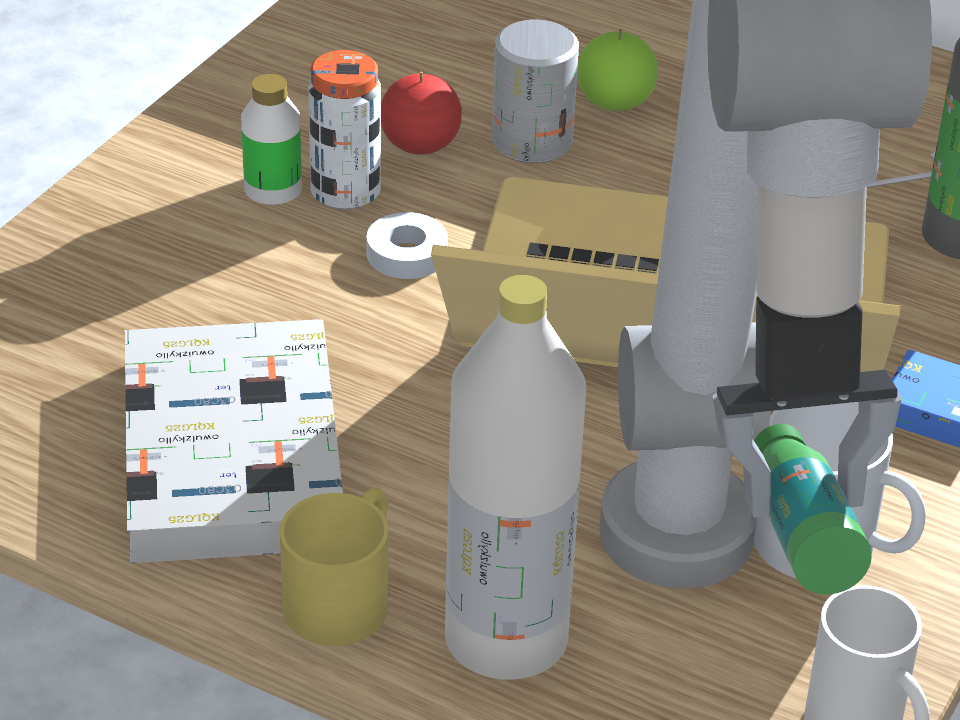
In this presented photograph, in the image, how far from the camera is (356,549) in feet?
5.633

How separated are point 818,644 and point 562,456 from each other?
0.217 metres

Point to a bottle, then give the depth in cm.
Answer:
(271, 143), 204.3 cm

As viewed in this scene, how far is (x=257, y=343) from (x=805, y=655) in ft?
1.655

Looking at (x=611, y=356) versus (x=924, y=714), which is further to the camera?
(x=611, y=356)

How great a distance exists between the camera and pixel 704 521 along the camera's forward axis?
172.3 centimetres

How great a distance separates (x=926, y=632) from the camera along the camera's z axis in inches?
67.17

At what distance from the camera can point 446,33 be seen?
2.309 m

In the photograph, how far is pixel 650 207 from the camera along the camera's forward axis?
2.076 meters

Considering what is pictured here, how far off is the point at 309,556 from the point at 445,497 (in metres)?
0.134

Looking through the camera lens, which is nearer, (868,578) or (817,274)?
(817,274)

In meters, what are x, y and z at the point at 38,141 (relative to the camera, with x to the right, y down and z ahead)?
(-0.604, -0.299, 3.255)

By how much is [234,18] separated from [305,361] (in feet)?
5.691

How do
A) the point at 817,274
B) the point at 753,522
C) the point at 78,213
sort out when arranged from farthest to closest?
1. the point at 78,213
2. the point at 753,522
3. the point at 817,274

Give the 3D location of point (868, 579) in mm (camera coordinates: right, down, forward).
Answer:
(285, 161, 1746)

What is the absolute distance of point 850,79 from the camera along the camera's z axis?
3.789 feet

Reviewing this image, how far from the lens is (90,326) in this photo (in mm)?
1948

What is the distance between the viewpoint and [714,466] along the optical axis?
66.55 inches
